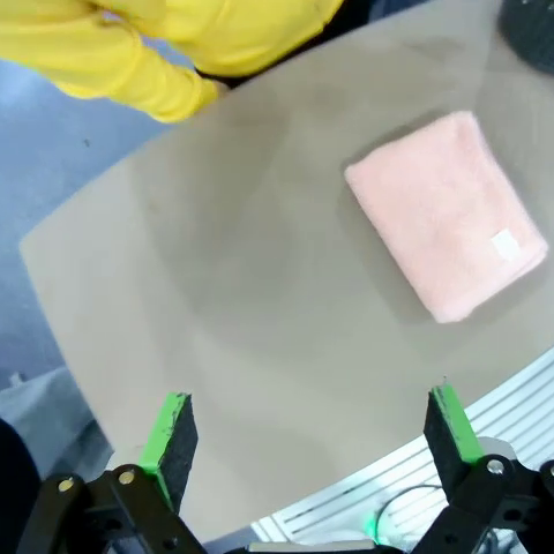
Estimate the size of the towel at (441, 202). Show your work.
Actual size ≈ 24.3 cm
Edge pixels: (404, 137), (494, 295)
Apparent size = √((494 − 404)² + (295 − 137)²) = 182 px
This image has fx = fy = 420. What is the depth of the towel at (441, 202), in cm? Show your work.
Distance from the camera = focal length × actual size / apparent size = 420 × 24.3 / 182 = 56.1 cm
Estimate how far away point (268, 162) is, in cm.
60.1
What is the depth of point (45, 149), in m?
1.51
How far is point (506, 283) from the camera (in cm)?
53.3
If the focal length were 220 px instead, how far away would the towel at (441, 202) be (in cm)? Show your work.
Distance from the camera = focal length × actual size / apparent size = 220 × 24.3 / 182 = 29.4 cm
